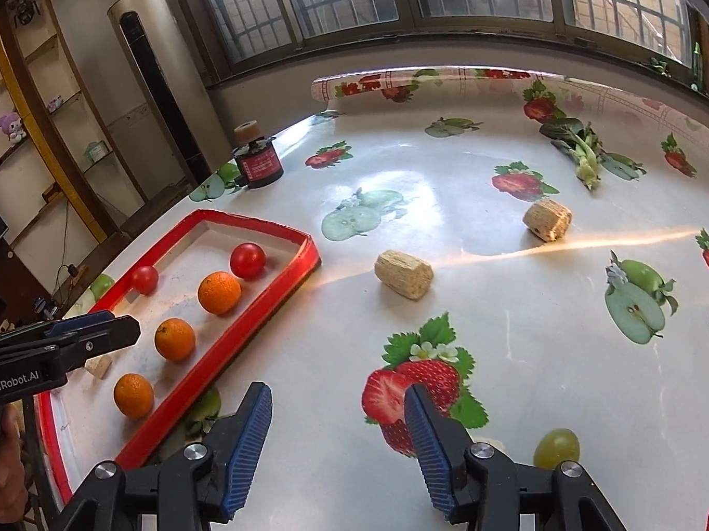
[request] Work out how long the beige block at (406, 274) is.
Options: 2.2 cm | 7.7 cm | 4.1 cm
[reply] 4.1 cm
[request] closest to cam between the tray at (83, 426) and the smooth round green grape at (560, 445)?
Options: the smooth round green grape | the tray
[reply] the smooth round green grape
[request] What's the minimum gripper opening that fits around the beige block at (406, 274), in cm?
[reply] 2.7 cm
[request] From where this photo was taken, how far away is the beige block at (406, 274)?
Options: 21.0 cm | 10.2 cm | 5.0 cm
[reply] 21.0 cm
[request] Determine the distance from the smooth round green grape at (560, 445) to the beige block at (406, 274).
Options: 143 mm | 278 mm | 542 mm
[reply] 143 mm
